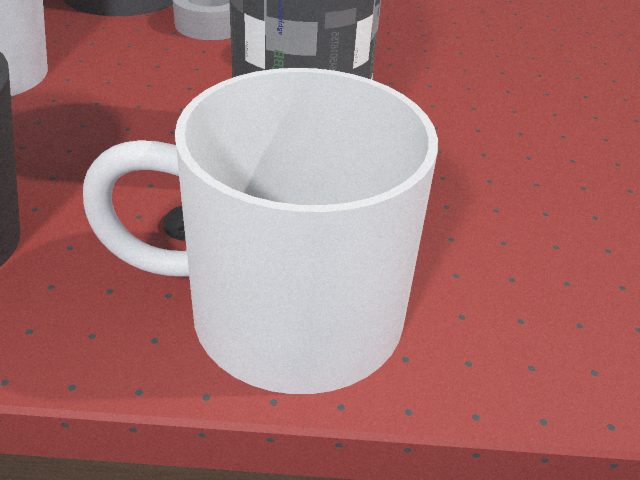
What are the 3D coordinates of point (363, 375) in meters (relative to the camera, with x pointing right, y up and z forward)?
(0.016, -0.050, 0.254)

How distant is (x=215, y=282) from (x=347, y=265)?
0.046 meters

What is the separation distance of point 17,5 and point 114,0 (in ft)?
0.380

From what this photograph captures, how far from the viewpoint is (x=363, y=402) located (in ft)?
0.812

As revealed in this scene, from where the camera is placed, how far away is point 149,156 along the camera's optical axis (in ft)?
0.753

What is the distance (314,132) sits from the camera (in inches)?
10.68

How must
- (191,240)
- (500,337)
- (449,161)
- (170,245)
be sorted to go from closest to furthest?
1. (191,240)
2. (500,337)
3. (170,245)
4. (449,161)

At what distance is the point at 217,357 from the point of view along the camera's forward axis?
9.99 inches

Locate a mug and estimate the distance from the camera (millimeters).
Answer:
[286,261], 206 millimeters

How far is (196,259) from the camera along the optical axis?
0.758ft

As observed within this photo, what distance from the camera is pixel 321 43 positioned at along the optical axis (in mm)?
283

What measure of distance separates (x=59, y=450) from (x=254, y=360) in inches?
3.19

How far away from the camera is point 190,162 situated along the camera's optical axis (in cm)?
20.8

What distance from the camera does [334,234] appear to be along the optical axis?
0.200 m

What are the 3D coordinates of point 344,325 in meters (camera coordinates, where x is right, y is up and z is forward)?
(0.008, -0.028, 0.228)

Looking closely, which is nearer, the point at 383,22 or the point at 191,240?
the point at 191,240

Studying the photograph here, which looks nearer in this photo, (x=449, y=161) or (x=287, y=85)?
(x=287, y=85)

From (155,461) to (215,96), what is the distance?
13.4 centimetres
